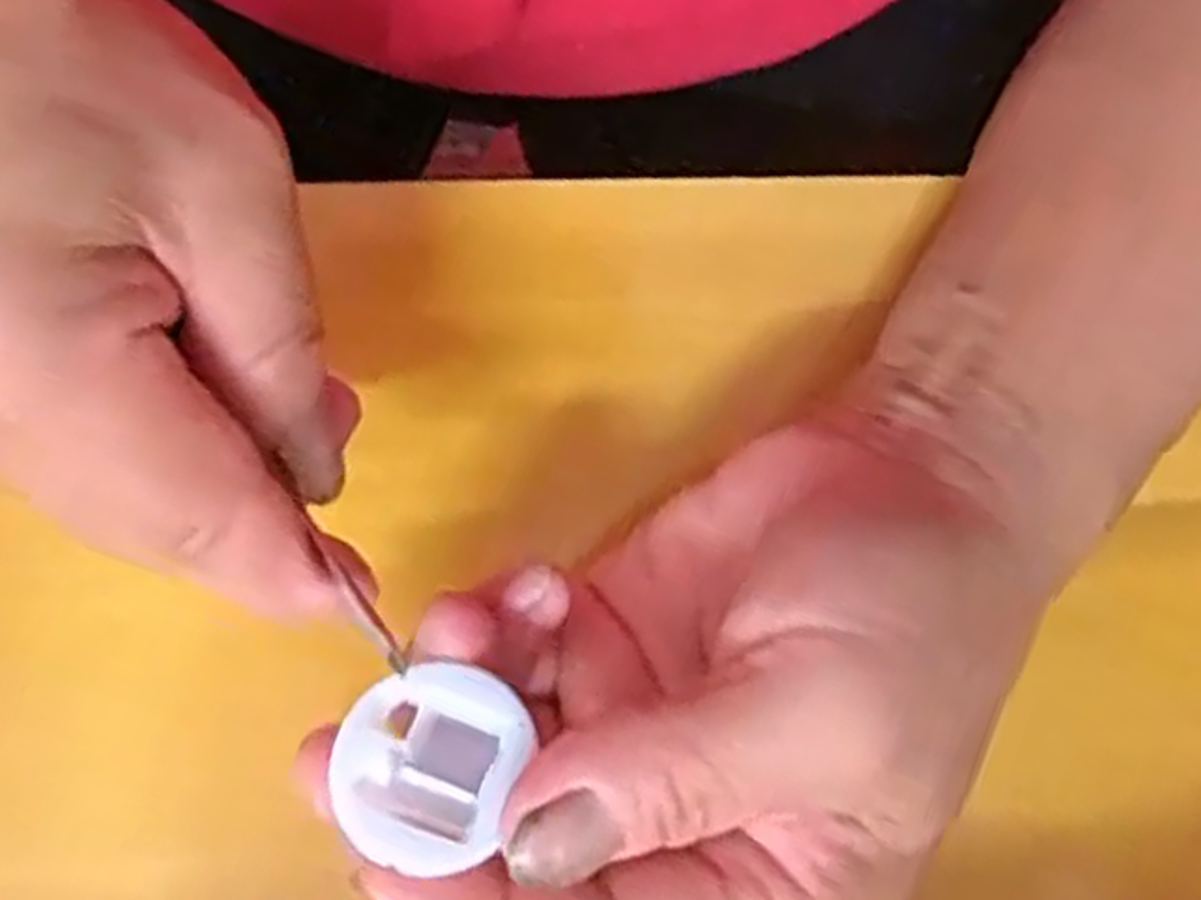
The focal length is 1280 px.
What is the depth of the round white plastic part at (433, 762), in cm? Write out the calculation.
Edges: (431, 660), (431, 879)
True size ≈ 3.6 cm
Size in the image = 879 − 660 = 219 px
Depth = focal length × true size ÷ size in the image = 1280 × 3.6 ÷ 219 = 21.0 cm
